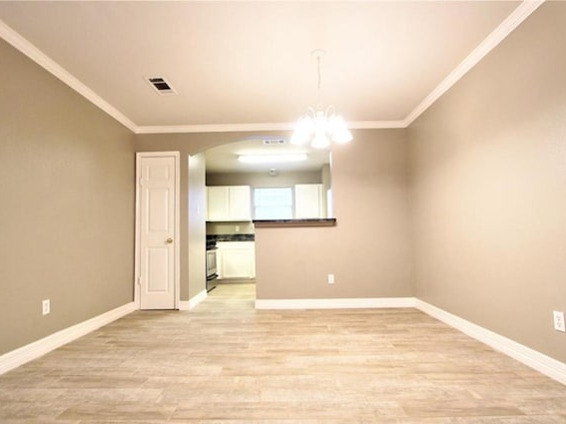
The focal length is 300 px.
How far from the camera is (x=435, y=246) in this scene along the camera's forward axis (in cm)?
332

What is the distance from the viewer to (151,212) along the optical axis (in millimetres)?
3915

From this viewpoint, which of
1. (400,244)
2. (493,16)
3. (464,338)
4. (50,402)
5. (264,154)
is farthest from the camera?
(264,154)

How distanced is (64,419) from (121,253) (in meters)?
2.29

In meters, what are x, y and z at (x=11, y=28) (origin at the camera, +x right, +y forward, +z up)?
(-1.89, 2.07, 1.28)

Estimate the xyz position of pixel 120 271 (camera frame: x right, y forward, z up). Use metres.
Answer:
(-1.93, 3.55, -0.71)

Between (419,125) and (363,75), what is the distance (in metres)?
1.22

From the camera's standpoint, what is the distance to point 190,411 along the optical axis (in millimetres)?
1576

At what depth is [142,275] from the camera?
3.84m

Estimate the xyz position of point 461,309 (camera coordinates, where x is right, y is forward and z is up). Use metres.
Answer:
(1.66, 2.86, -0.91)

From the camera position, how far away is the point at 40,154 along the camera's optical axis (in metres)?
2.41

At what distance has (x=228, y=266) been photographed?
6238 millimetres

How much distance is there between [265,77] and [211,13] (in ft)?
2.82

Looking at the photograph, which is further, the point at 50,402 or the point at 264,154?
the point at 264,154

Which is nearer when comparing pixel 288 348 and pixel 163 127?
pixel 288 348

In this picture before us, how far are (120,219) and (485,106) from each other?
385 centimetres

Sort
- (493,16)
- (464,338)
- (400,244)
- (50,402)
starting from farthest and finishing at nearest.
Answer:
(400,244)
(464,338)
(493,16)
(50,402)

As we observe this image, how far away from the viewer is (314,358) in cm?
224

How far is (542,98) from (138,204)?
4.07 meters

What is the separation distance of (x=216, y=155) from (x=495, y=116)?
4.37 metres

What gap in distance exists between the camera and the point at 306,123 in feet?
8.10

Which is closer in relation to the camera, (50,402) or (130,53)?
(50,402)

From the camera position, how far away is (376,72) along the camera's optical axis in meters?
2.77
